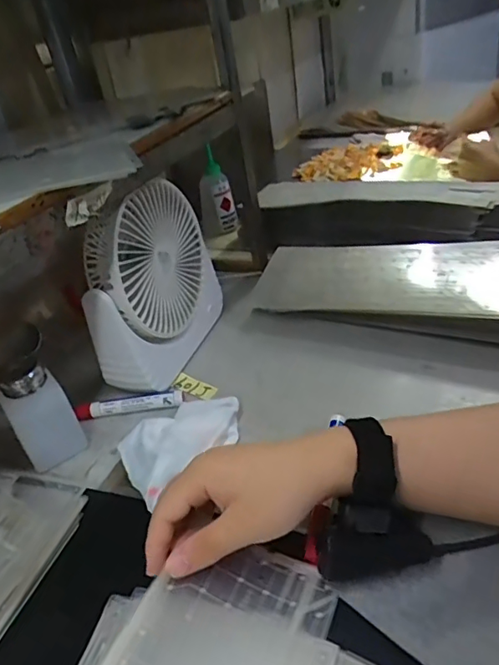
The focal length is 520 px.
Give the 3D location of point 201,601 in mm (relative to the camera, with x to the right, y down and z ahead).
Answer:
(-31, 174, 335)

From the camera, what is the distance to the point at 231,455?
1.149ft

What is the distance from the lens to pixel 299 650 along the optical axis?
1.037 ft

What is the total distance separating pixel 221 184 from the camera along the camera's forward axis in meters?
0.906

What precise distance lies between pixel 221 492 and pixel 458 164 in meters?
0.889

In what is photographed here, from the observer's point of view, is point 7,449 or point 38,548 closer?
point 38,548

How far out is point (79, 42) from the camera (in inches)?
27.08

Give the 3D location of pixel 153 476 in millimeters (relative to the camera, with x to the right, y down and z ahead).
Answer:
(-84, 126, 453)

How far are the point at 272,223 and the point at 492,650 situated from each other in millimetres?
590

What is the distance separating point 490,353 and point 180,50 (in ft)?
2.135

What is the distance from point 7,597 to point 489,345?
1.560 feet

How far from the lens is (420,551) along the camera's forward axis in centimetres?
33.1

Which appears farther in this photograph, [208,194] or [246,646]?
[208,194]

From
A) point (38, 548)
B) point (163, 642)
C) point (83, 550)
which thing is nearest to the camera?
point (163, 642)

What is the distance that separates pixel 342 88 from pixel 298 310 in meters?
1.446

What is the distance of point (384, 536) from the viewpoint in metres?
0.329

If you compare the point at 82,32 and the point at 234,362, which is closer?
the point at 234,362

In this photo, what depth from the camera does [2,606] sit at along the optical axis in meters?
0.367

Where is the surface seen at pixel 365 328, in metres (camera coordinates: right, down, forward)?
(0.132, -0.004, 0.593)

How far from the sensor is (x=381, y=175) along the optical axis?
1.162 m

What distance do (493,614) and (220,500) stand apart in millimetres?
177

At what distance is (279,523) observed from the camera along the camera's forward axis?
1.103ft

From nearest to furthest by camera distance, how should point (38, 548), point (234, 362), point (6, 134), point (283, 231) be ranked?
point (38, 548) < point (234, 362) < point (6, 134) < point (283, 231)
